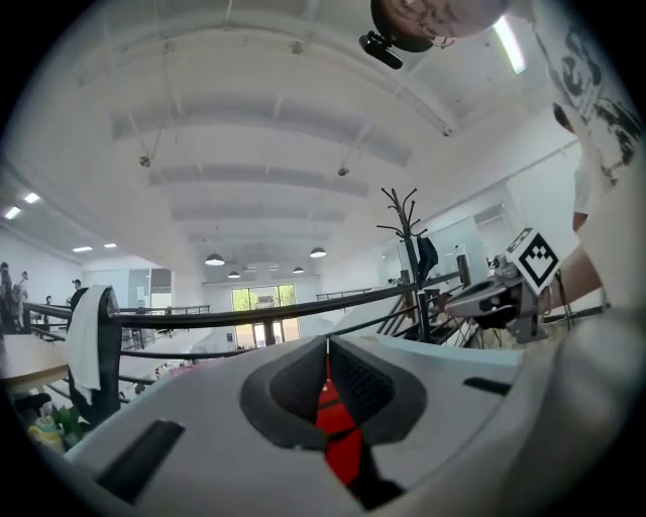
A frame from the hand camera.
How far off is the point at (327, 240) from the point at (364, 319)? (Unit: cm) I get 451.9 cm.
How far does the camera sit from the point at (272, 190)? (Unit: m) About 3.669 m from the camera.
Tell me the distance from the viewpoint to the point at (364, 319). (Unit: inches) Approximately 109.5 in.
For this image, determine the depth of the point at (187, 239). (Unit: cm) I'd estimate 439.6 cm.
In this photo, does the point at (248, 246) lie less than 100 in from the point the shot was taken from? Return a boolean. false
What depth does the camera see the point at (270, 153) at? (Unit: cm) 262.2 cm.
